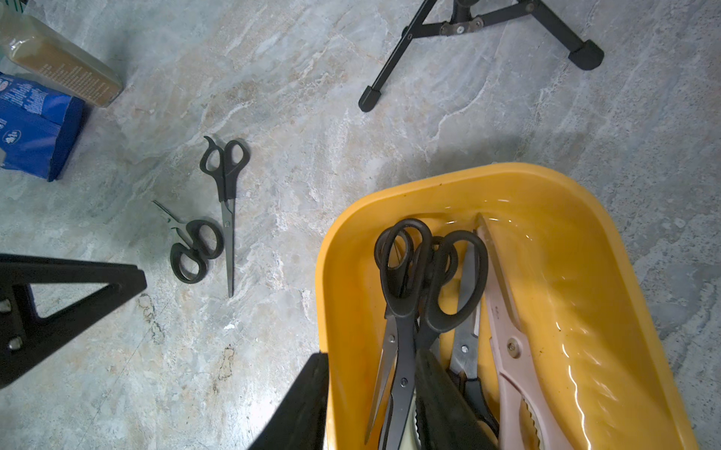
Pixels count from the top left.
left or right of the jaws: the long black scissors at pixel <223, 174>
=> left
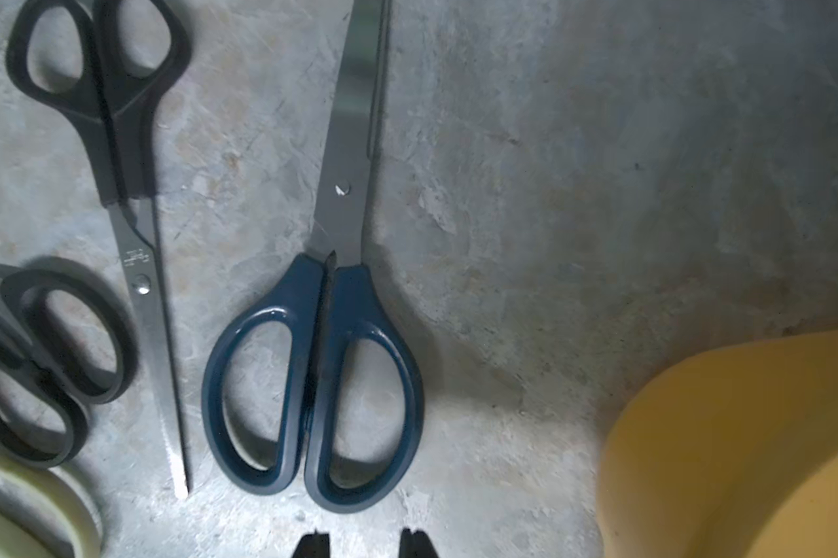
left or right of the jaws: the long black scissors at pixel <110, 101>
=> left
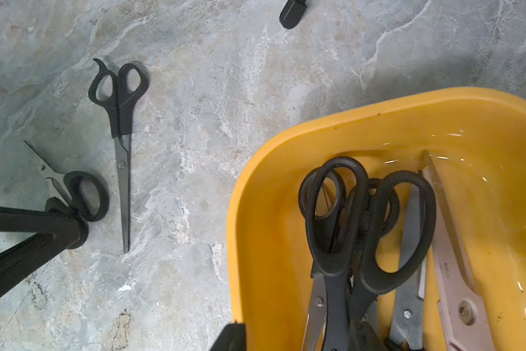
left or right of the jaws: the long black scissors at pixel <344, 259>
=> right
